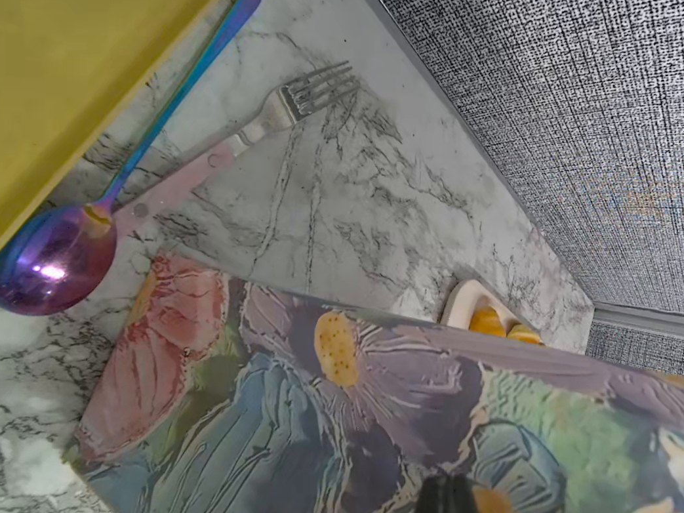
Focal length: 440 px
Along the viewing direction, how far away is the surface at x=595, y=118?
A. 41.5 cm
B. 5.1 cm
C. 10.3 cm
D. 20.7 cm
A
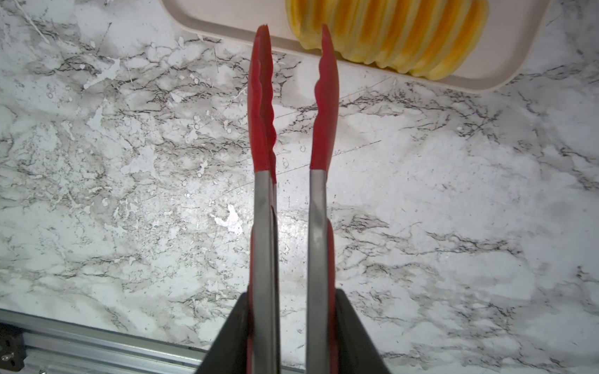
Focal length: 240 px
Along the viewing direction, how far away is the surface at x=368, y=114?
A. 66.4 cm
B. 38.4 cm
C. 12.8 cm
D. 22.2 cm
D
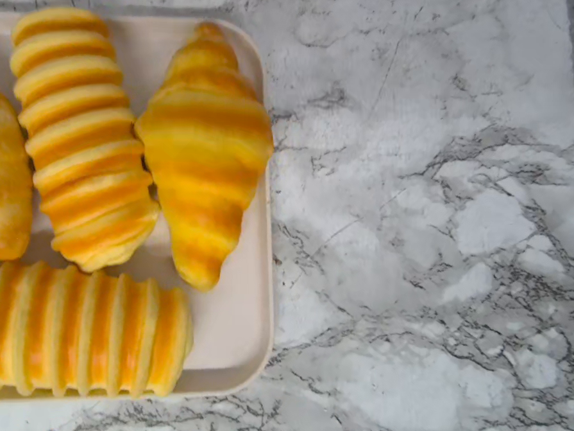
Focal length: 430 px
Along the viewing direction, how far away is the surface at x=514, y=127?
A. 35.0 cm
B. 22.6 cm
A
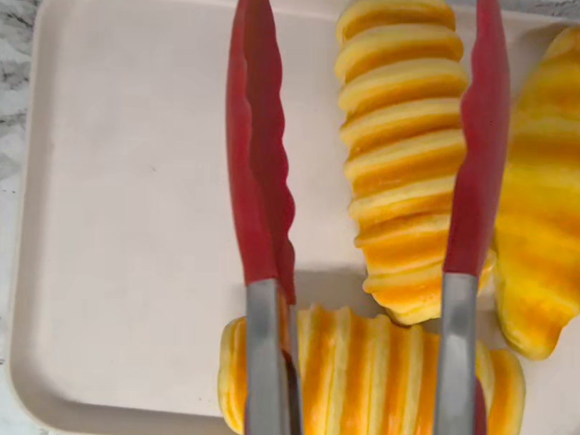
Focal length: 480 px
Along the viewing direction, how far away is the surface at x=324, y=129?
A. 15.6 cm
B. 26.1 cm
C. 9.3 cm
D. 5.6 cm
B
